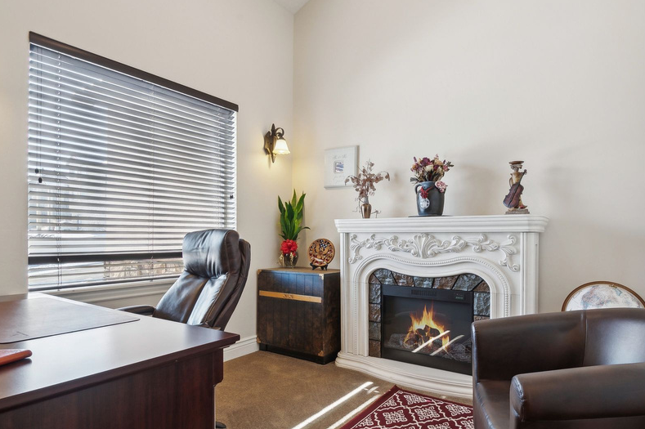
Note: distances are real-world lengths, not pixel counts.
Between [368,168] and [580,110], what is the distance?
1638 millimetres

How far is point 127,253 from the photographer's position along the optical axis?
2732 mm

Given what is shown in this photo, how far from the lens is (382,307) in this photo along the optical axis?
298 centimetres

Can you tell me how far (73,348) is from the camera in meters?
1.10

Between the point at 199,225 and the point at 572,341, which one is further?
the point at 199,225

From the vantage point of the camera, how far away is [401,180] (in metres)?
3.29

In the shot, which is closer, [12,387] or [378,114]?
[12,387]

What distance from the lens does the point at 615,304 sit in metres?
2.24

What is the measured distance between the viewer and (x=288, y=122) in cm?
405

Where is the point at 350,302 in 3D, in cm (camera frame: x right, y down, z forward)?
(23, 72, 309)

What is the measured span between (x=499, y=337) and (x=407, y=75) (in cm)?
248

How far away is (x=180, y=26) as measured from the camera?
122 inches

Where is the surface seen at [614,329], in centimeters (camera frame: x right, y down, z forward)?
(114, 45, 143)

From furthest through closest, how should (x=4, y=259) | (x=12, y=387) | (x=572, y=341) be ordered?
1. (x=4, y=259)
2. (x=572, y=341)
3. (x=12, y=387)

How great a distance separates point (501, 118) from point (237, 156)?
2211mm

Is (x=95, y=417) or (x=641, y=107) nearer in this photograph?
(x=95, y=417)

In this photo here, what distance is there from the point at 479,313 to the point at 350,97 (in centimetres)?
225

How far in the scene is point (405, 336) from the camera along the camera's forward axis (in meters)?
2.91

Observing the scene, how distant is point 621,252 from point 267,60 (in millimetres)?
3365

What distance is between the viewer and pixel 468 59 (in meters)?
3.02

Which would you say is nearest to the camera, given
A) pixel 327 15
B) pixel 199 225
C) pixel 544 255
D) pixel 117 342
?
pixel 117 342

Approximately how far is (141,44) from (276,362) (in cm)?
265

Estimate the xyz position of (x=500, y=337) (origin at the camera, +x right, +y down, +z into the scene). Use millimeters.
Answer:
(735, 509, 1526)
